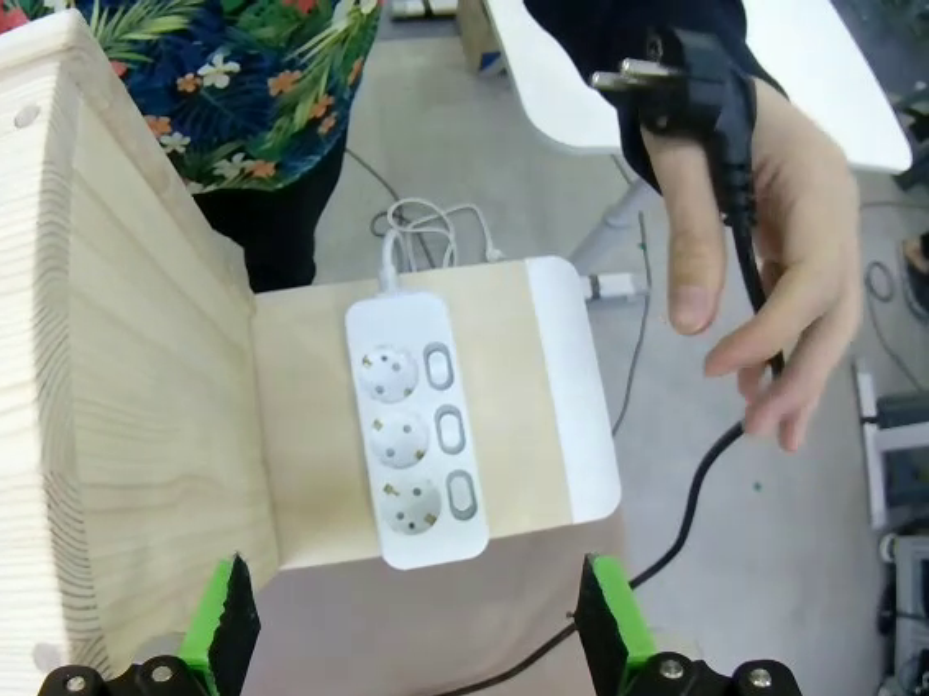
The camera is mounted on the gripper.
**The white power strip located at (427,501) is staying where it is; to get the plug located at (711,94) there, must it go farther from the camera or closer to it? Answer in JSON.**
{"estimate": "farther"}

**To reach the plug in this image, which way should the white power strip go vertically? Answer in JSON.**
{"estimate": "up"}

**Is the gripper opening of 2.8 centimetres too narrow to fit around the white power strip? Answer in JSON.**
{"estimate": true}

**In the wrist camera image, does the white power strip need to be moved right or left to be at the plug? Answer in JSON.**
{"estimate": "right"}

